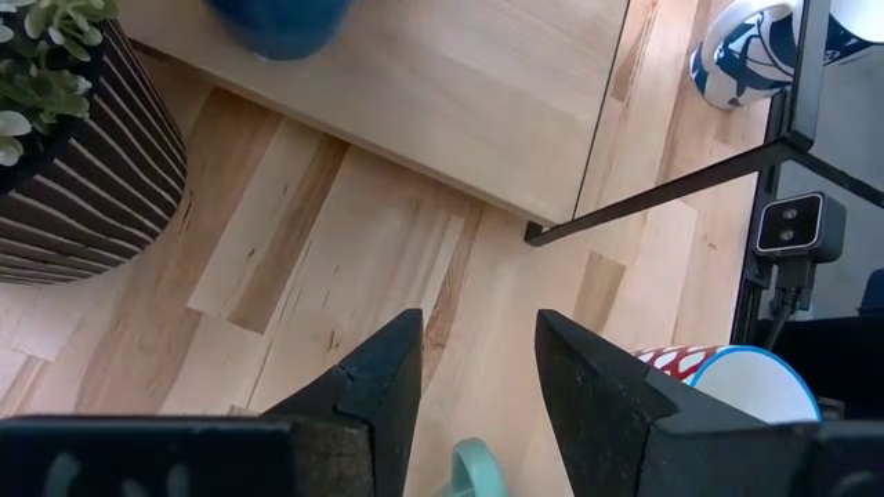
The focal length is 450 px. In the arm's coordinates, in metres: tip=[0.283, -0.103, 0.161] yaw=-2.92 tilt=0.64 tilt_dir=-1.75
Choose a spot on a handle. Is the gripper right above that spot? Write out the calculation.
Handle: at (723, 28)
Spot straight below the gripper: (384, 347)
Error right in the picture: about 0.248 m
Error up in the picture: about 0.239 m
Picture right, in the arm's axes = (cos(yaw), sin(yaw)) = (cos(-2.92), sin(-2.92)) = (-0.976, -0.220)
Picture up, in the arm's axes = (-sin(yaw), cos(yaw)) = (0.220, -0.976)
Move = error right * picture right + error up * picture up = 0.248 * (-0.976, -0.220) + 0.239 * (0.220, -0.976) = (-0.189, -0.288) m
Target = tip + move = (0.283, -0.103) + (-0.189, -0.288) = (0.094, -0.391) m
Distance to move = sqrt((-0.189)^2 + (-0.288)^2) = 0.344 m
Lined up (within 0.02 m)? 0.344 >= 0.02, so no
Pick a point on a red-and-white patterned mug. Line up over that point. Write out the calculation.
Red-and-white patterned mug: at (738, 373)
Spot straight below the gripper: (384, 347)
Error right in the picture: about 0.166 m
Error up in the picture: about -0.015 m
Picture right, in the arm's axes = (cos(yaw), sin(yaw)) = (cos(-2.92), sin(-2.92)) = (-0.976, -0.220)
Picture up, in the arm's axes = (-sin(yaw), cos(yaw)) = (0.220, -0.976)
Move = error right * picture right + error up * picture up = 0.166 * (-0.976, -0.220) + (-0.015) * (0.220, -0.976) = (-0.165, -0.022) m
Target = tip + move = (0.283, -0.103) + (-0.165, -0.022) = (0.118, -0.125) m
Distance to move = sqrt((-0.165)^2 + (-0.022)^2) = 0.166 m
Lined up already (within 0.02 m)? 0.166 >= 0.02, so no
